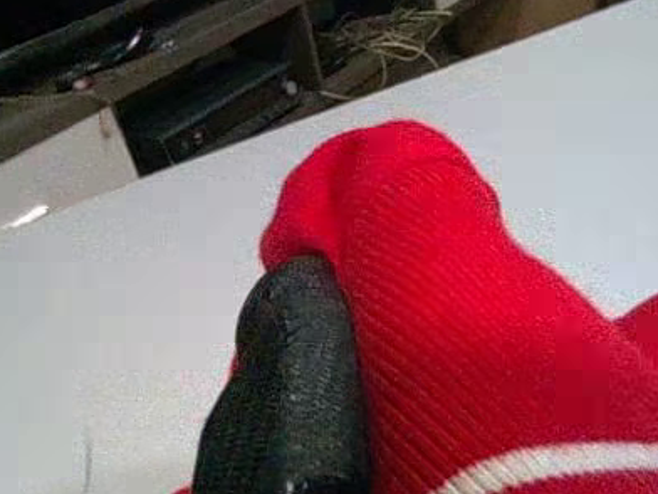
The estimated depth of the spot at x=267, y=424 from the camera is 6.1cm.
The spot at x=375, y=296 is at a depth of 6.9cm.
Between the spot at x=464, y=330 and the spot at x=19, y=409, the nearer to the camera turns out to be the spot at x=464, y=330.
